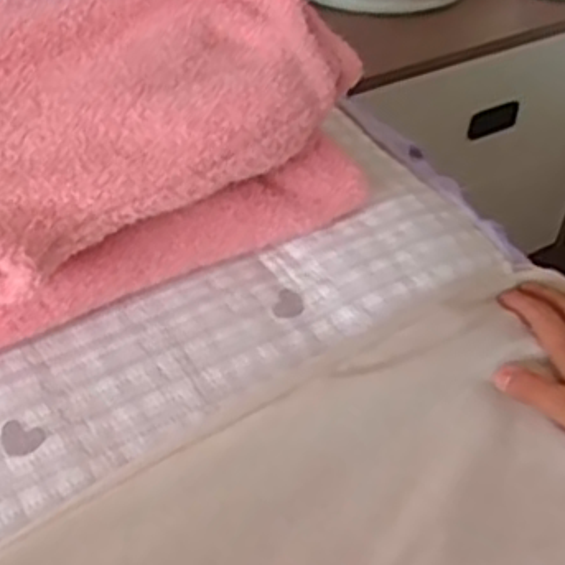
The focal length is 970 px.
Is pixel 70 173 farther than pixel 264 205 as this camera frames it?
No

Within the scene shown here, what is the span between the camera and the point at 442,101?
1.30 meters

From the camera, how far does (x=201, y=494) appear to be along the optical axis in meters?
0.51

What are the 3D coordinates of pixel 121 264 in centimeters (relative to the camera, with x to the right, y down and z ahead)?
(-10.0, -1.2, 60.9)

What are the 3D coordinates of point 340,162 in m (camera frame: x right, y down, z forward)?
(0.041, -0.086, 0.692)

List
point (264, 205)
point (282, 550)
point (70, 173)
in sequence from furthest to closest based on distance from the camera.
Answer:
1. point (264, 205)
2. point (70, 173)
3. point (282, 550)

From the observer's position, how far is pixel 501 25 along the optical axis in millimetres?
1249

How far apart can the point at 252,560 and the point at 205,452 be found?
0.06 meters

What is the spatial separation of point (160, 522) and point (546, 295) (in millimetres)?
314

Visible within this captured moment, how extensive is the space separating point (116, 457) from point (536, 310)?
0.956 ft

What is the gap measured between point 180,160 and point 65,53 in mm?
129

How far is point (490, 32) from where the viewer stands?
1234 millimetres

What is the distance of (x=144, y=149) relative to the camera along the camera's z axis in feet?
1.89

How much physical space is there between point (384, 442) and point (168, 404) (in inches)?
5.16

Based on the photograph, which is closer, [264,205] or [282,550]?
[282,550]

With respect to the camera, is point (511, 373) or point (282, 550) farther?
point (511, 373)

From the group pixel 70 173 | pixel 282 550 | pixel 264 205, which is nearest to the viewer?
pixel 282 550

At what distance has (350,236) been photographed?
705mm

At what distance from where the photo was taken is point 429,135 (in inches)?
53.55

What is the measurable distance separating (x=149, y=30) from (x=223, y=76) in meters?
0.07

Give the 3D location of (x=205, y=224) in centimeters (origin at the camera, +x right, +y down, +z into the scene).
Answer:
(-5.1, -3.8, 64.0)

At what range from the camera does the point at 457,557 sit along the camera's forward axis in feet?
1.72

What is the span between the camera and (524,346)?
62.9 centimetres
